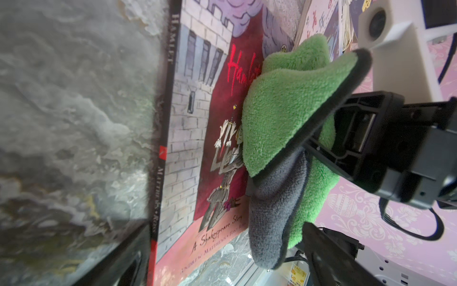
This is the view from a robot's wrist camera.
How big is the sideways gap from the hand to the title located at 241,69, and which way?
1.1 centimeters to the right
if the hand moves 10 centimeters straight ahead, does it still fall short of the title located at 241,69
no
